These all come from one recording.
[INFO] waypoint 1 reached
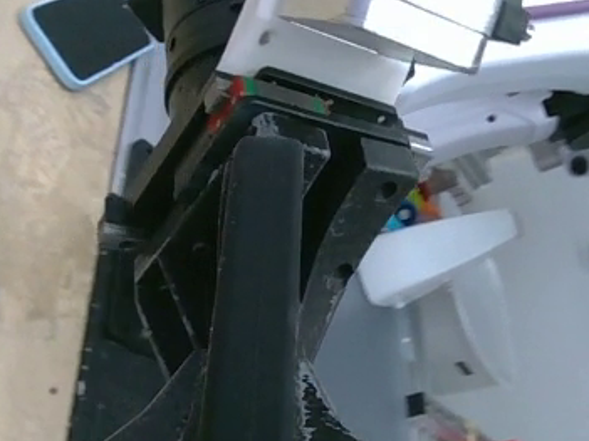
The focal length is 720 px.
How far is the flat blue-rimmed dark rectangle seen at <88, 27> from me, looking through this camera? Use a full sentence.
The flat blue-rimmed dark rectangle seen at <88, 27> lies at roughly 64 centimeters from the camera.

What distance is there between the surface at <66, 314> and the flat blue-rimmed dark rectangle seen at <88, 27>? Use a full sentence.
distance from the surface at <66, 314> to the flat blue-rimmed dark rectangle seen at <88, 27> is roughly 27 centimeters

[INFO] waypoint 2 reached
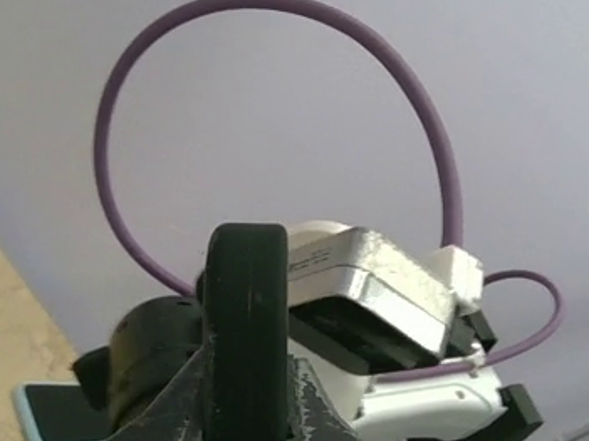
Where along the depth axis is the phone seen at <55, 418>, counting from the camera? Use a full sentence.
The range from the camera to the phone seen at <55, 418> is 74 centimeters.

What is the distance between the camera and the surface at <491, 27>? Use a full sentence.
The distance between the lens and the surface at <491, 27> is 76 centimeters.

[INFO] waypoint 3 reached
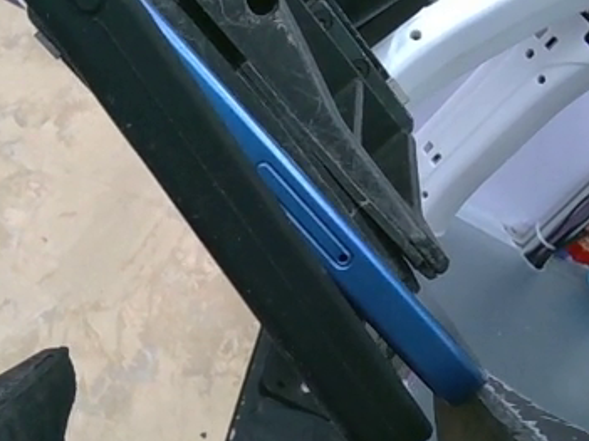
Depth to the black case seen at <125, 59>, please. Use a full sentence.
In camera coordinates, the black case seen at <125, 59> has a depth of 9 centimeters.

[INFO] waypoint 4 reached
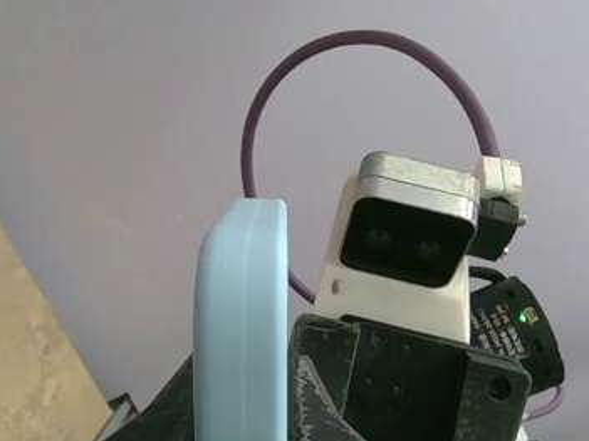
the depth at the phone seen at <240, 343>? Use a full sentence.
The distance between the lens and the phone seen at <240, 343> is 10 centimeters.

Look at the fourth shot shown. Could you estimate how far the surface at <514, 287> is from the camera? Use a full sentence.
The range from the camera to the surface at <514, 287> is 34 centimeters.

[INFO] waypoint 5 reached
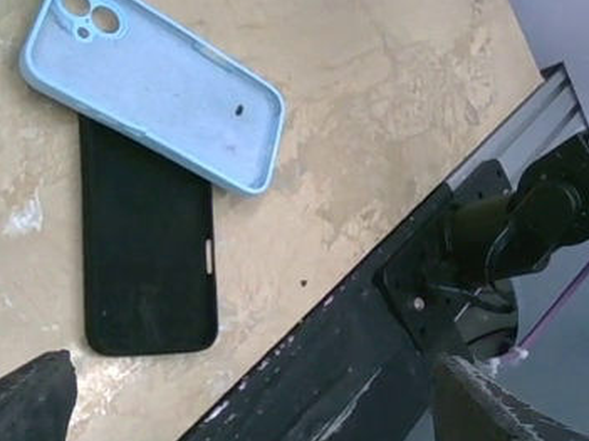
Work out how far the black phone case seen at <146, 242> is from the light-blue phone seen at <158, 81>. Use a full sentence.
A straight line from the black phone case seen at <146, 242> to the light-blue phone seen at <158, 81> would be 9 centimeters long.

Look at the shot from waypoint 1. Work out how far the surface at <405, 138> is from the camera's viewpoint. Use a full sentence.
In camera coordinates, the surface at <405, 138> has a depth of 23 centimeters.

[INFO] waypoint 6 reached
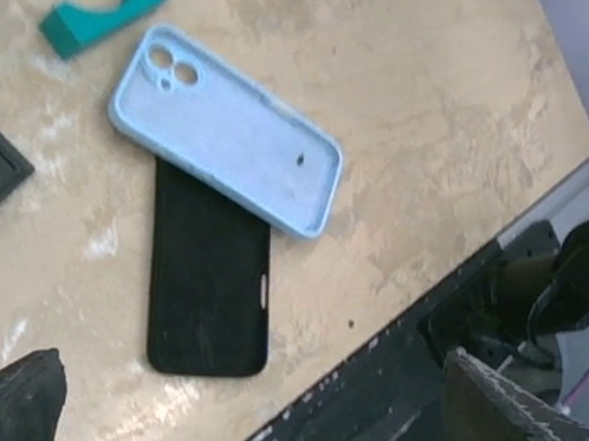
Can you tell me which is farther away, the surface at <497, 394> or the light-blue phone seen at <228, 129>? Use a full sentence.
Of the surface at <497, 394> and the light-blue phone seen at <228, 129>, the one farther from the camera is the light-blue phone seen at <228, 129>.

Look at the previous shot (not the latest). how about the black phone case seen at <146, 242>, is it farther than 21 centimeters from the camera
yes

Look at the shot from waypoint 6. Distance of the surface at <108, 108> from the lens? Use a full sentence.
Measured from the camera, the surface at <108, 108> is 41 centimeters away.

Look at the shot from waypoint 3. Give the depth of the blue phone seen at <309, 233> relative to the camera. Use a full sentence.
The estimated depth of the blue phone seen at <309, 233> from the camera is 11 centimeters.

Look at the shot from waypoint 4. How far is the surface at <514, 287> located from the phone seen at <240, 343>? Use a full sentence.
The distance of the surface at <514, 287> from the phone seen at <240, 343> is about 27 centimeters.

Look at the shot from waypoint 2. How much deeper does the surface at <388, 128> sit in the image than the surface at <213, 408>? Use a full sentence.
Relative to the surface at <213, 408>, the surface at <388, 128> is further back by 68 centimeters.

